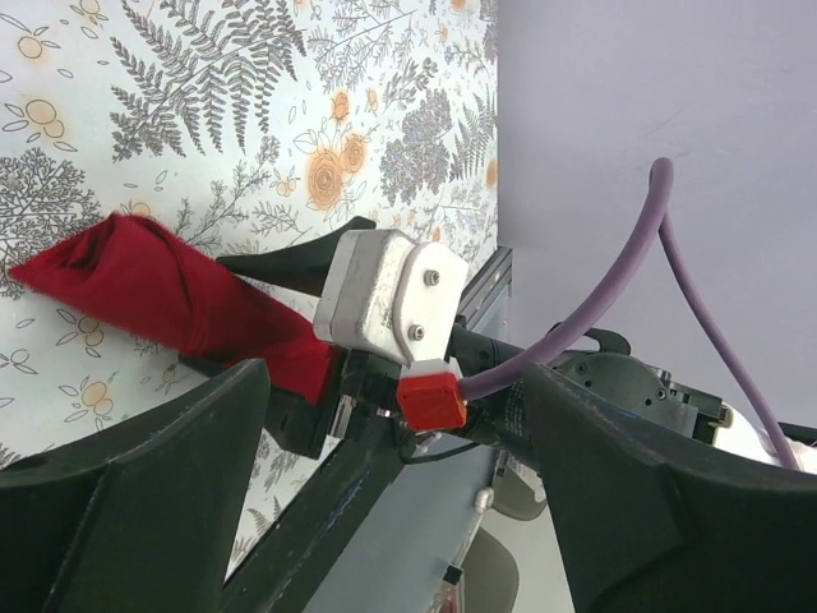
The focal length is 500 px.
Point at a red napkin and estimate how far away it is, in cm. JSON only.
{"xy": [125, 273], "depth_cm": 22.7}
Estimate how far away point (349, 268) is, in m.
0.17
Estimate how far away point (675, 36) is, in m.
0.56
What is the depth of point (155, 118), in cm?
25.0
